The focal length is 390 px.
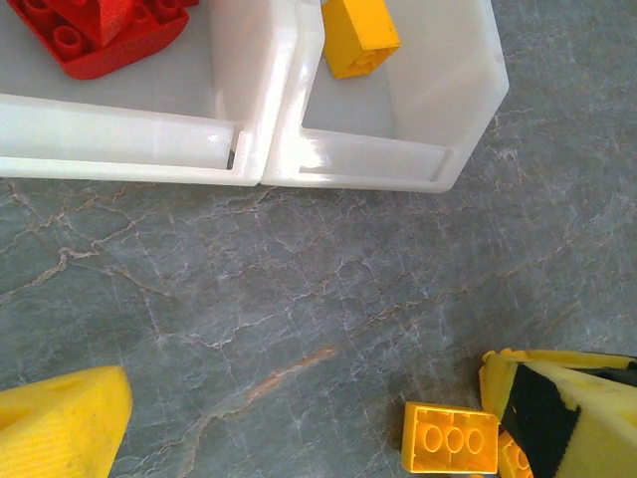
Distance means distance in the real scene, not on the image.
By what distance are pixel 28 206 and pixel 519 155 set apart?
0.339 m

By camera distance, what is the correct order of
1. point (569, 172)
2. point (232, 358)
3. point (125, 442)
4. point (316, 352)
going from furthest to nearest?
point (569, 172) → point (316, 352) → point (232, 358) → point (125, 442)

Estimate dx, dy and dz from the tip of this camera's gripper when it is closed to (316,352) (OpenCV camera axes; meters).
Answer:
(0.000, 0.025, 0.113)

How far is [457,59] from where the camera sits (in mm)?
215

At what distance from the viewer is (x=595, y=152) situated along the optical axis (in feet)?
1.274

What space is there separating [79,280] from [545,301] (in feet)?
1.040

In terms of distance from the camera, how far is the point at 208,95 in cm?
20.3

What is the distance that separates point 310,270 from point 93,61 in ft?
0.456

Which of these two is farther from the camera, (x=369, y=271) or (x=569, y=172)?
(x=569, y=172)

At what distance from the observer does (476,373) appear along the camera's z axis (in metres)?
0.257

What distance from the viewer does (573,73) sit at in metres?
0.399

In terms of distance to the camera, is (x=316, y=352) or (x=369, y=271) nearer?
(x=316, y=352)

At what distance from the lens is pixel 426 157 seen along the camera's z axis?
0.214 m

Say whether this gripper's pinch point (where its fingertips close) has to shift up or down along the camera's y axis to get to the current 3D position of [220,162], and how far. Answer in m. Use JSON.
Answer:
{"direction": "up", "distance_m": 0.067}

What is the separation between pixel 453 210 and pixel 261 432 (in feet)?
0.625

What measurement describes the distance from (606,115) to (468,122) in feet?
1.039

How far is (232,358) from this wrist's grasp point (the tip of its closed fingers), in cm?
10.3

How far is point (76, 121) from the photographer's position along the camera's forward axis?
134 mm

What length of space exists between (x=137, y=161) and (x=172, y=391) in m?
0.099

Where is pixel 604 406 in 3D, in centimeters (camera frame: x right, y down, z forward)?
(5.1, 2.9, 6.8)

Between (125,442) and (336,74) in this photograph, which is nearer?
(125,442)

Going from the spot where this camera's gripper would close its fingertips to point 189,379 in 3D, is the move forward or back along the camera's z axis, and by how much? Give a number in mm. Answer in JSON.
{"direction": "forward", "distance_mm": 82}

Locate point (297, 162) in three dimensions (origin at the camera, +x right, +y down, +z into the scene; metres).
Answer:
(-0.007, -0.035, 0.177)

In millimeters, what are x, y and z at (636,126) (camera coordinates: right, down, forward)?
(369, -129, 443)

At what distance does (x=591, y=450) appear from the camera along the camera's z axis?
6.8cm

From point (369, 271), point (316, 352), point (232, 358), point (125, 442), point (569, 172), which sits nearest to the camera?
point (125, 442)

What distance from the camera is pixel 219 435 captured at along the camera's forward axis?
17.7 cm
